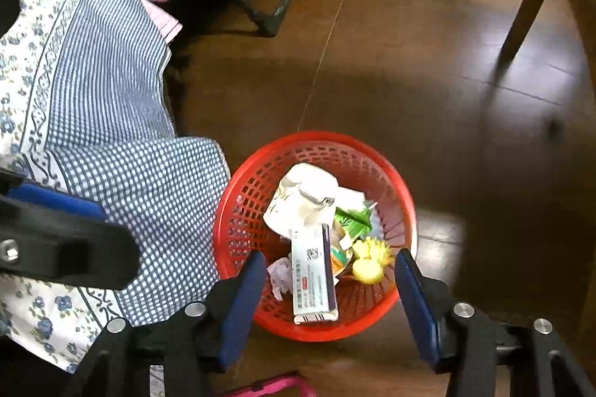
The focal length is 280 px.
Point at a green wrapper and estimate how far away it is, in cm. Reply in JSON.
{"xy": [353, 222], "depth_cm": 33.4}
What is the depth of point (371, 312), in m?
0.232
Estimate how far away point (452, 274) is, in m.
0.391
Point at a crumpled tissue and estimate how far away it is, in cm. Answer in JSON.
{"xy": [281, 275], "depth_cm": 30.8}
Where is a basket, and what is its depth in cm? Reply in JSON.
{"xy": [378, 314], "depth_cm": 22.7}
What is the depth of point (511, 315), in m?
0.354
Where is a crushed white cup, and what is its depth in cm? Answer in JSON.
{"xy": [305, 200], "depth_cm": 32.5}
